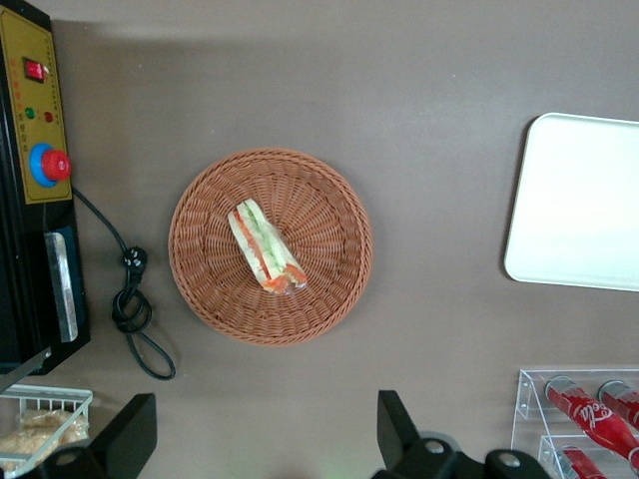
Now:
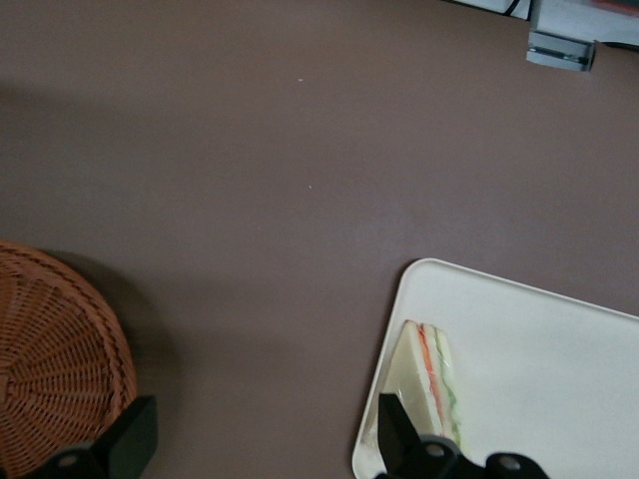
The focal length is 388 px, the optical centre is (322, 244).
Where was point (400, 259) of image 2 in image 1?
[525, 118]
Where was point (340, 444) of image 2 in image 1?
[495, 255]
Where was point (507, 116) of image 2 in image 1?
out of view
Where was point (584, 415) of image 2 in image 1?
out of view
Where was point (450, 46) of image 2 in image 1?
out of view
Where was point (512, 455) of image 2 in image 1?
on the gripper
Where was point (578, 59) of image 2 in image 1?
out of view
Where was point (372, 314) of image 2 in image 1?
[508, 163]
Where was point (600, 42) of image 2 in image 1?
out of view
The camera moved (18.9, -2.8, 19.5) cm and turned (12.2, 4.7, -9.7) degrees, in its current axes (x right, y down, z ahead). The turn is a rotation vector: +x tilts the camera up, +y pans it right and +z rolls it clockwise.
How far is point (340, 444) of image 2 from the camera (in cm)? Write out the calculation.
In image 1: (495, 255)
Lens distortion: small
With the camera's turn undone = (495, 255) rotated by (-12.2, -4.7, 9.7) degrees = (452, 364)
Disparity in x = 452 - 340 = 112 px
Pixels from centre = 452 - 322 = 130 px
Depth = (focal length × move right - pixels from centre × move ahead) / disparity = (388 × 18.9 - 130 × 19.5) / 112 = (7333.2 - 2535) / 112 = 4798.2 / 112 = 42.8 cm
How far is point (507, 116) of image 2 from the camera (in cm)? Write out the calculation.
In image 1: out of view, so can't triangulate
Depth ≈ 46.0 cm
